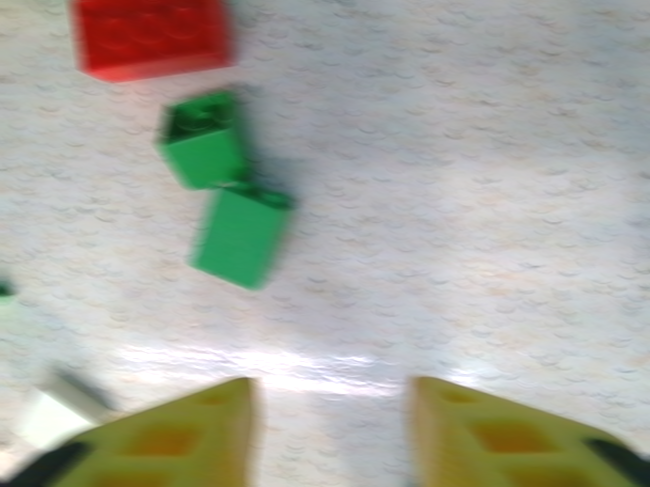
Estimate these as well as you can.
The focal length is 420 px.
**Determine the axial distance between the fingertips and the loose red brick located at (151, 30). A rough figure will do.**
0.14 m.

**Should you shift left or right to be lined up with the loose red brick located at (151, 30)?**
Left.

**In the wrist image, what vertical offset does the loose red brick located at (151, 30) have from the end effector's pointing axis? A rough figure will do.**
Up 0.08 m.

